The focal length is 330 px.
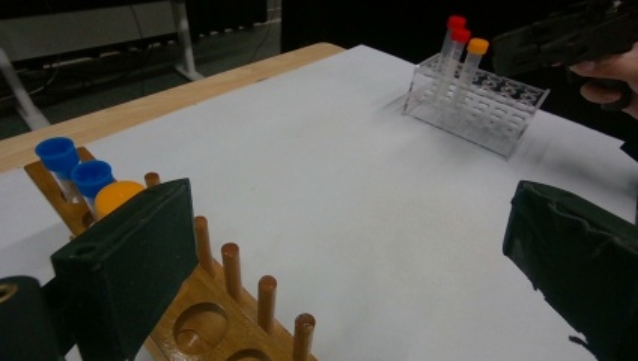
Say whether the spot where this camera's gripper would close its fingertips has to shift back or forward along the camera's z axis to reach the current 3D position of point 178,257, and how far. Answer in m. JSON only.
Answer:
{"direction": "back", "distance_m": 0.030}

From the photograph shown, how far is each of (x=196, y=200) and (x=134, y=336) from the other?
0.260m

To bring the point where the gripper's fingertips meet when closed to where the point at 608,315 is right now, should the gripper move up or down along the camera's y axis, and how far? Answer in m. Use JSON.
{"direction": "down", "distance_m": 0.023}

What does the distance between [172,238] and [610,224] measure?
9.3 cm

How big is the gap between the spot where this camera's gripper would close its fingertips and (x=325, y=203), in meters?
0.215

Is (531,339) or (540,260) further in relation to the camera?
(531,339)

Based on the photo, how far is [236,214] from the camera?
30.5 cm

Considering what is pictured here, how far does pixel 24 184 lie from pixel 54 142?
0.198 meters

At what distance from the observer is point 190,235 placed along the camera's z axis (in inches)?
3.43

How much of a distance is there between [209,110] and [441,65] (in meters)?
0.316

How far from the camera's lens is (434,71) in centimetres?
43.8

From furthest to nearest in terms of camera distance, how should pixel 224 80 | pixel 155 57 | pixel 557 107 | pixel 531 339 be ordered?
pixel 155 57 → pixel 557 107 → pixel 224 80 → pixel 531 339

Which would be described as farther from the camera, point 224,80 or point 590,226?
point 224,80

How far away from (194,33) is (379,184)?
2.304m

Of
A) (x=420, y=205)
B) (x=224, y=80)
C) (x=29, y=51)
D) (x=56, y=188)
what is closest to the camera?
(x=56, y=188)

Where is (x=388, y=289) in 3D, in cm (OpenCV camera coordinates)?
(5.6, 8.6, 26.0)

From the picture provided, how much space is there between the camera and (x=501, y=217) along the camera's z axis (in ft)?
1.097

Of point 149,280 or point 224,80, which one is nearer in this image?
point 149,280

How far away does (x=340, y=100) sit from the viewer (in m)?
0.493

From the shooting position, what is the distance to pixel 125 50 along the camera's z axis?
1950 millimetres

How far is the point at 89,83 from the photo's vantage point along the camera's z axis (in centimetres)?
167.8

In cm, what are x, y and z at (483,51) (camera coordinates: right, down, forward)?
(19.3, -15.2, 38.1)

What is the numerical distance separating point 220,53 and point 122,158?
79.27 inches

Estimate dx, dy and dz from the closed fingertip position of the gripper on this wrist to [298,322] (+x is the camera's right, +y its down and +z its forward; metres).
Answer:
(-0.020, 0.066, 0.046)

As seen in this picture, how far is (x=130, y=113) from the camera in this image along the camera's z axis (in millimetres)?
448

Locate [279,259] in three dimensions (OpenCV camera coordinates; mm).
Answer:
(-33, 65, 271)

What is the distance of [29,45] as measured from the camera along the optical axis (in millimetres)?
1310
